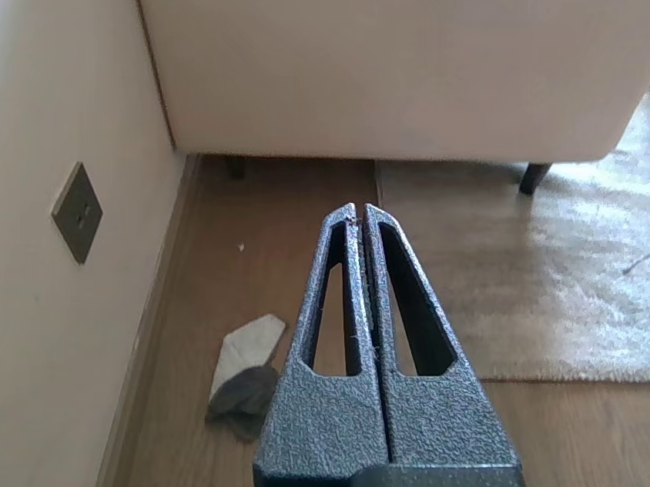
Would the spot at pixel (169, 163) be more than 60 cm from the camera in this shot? yes
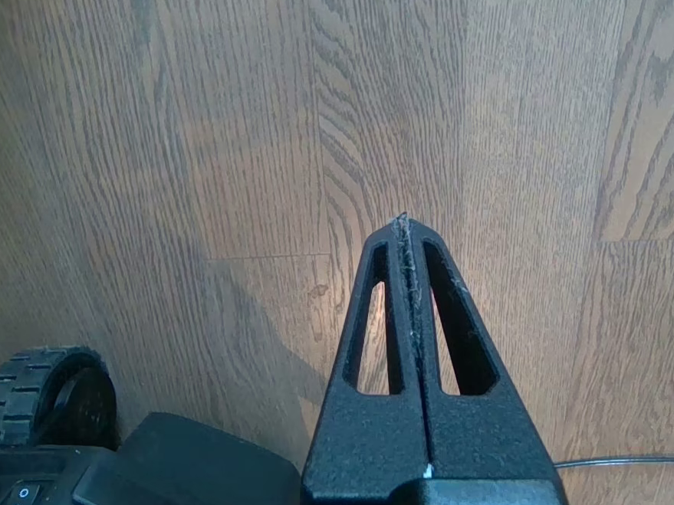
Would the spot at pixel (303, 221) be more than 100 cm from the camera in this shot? no
